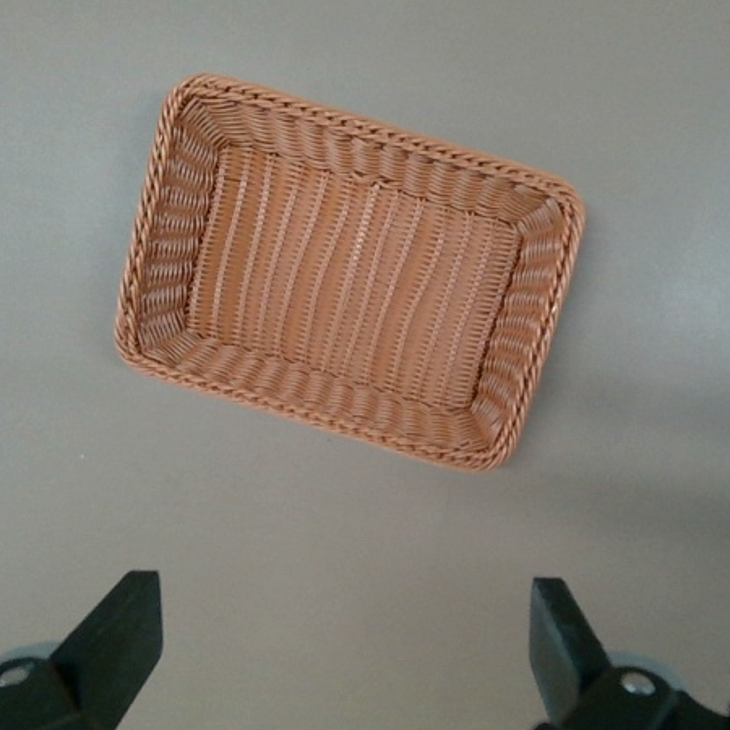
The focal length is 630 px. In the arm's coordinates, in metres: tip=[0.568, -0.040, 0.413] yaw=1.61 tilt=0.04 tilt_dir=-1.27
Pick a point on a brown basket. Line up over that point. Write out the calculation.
Brown basket: pixel (346, 273)
Going straight down, the gripper lands at: (391, 399)
Gap right in the image: about -0.038 m
Gap up in the image: about 0.112 m
Image right, in the arm's axes = (cos(yaw), sin(yaw)) = (cos(1.61), sin(1.61)) = (-0.039, 0.999)
Image up, in the arm's axes = (-sin(yaw), cos(yaw)) = (-0.999, -0.039)
Move = gap right * image right + gap up * image up = -0.038 * (-0.039, 0.999) + 0.112 * (-0.999, -0.039) = (-0.110, -0.042) m
New position = tip + move = (0.568, -0.040) + (-0.110, -0.042) = (0.458, -0.082) m
Length of the move = sqrt((-0.110)^2 + (-0.042)^2) = 0.118 m
Lined up to begin with (within 0.02 m)? 0.118 >= 0.02, so no
